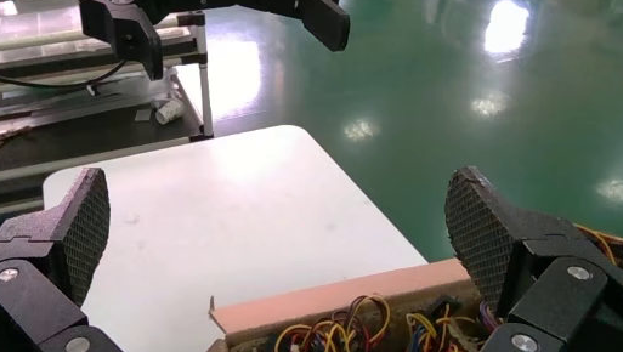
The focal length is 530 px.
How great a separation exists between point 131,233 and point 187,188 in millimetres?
161

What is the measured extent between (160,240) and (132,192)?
165 mm

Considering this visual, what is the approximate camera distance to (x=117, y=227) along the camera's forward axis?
945 millimetres

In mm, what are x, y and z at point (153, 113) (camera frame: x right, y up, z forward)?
(-592, 233, 1918)

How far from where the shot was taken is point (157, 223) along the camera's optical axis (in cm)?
96.0

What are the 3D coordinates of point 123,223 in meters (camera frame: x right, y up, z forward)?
(-0.351, -0.090, 0.955)

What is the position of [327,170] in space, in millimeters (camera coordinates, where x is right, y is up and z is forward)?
(29, 12, 1126)

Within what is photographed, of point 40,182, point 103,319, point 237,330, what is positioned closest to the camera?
point 237,330

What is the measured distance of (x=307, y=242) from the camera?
3.101ft

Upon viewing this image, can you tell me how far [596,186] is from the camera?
2.37 m

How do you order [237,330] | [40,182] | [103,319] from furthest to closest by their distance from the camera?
[40,182]
[103,319]
[237,330]

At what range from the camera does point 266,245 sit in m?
0.93

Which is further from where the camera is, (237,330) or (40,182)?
(40,182)

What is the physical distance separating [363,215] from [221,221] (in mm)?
265

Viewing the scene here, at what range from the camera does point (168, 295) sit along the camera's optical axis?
0.82 metres

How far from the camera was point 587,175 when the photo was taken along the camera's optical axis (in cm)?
242.5

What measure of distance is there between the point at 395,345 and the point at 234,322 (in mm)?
132

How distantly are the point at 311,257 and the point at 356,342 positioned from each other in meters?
0.50

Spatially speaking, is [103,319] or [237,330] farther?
[103,319]

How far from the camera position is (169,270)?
865 millimetres

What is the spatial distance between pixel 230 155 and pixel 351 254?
0.38m

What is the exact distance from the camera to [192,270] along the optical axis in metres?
0.87
